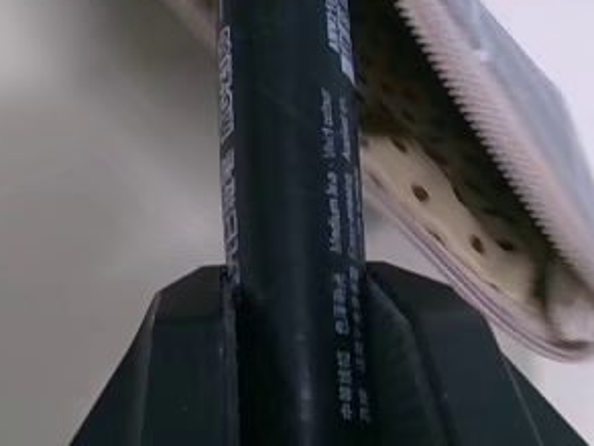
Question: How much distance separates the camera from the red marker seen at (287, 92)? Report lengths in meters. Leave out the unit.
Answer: 0.101

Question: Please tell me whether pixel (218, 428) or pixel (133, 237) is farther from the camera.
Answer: pixel (133, 237)

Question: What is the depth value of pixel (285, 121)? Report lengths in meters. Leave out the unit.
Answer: 0.100

